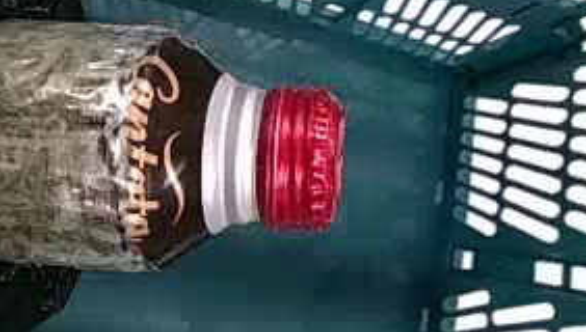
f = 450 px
Q: Depth reading at the spot at pixel <439, 229>?
A. 35.0 cm
B. 20.1 cm
A: A.
Q: From this vantage point, how far off is the spot at pixel <169, 17>?
A. 85.5 cm
B. 49.8 cm
C. 29.0 cm
D. 146.9 cm
A: C.
Q: The spot at pixel <530, 152> or the spot at pixel <352, 181>: which one is nearer the camera?
A. the spot at pixel <352, 181>
B. the spot at pixel <530, 152>
A: B.
Q: Need depth of the spot at pixel <368, 239> from the camera.
A. 66.3 cm
B. 33.2 cm
A: B.
